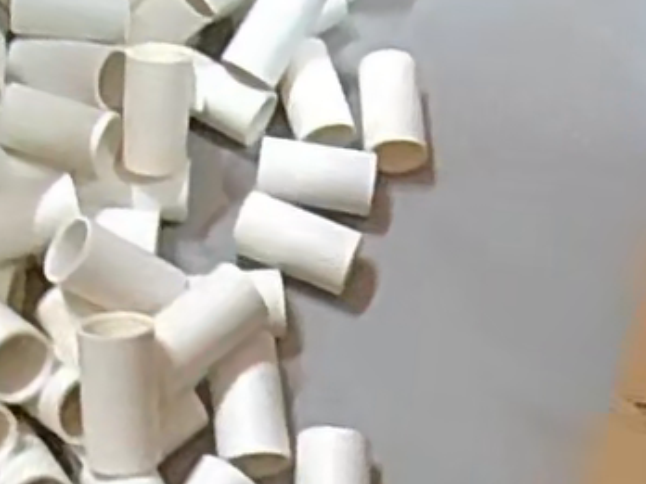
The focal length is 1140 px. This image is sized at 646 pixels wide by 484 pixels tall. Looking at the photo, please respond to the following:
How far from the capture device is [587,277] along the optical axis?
543 mm

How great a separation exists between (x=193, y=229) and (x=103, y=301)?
7.9cm

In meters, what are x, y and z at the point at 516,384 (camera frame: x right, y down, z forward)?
(0.082, 0.060, 0.516)

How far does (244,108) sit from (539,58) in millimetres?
162

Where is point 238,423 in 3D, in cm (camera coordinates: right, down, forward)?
(-3.4, 7.1, 45.9)

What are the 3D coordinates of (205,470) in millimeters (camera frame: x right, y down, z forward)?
(-46, 87, 448)

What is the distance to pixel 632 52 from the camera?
0.603 metres

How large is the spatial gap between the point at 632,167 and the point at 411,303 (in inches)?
5.29

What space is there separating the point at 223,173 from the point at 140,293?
9.8 centimetres

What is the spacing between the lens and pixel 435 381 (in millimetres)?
511

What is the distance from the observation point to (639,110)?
0.587 m

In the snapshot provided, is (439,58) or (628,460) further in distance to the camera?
(439,58)

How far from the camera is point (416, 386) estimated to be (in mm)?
508

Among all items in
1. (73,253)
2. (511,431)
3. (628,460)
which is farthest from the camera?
(511,431)

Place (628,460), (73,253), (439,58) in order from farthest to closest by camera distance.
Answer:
(439,58), (73,253), (628,460)

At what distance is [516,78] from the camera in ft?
1.933

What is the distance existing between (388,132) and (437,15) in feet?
0.327

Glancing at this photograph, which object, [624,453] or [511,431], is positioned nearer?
[624,453]

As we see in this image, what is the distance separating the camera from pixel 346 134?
535mm

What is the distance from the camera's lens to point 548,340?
52.6 centimetres

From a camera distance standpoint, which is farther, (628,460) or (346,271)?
(346,271)

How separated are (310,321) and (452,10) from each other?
19.7cm

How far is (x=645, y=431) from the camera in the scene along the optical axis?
0.402 metres
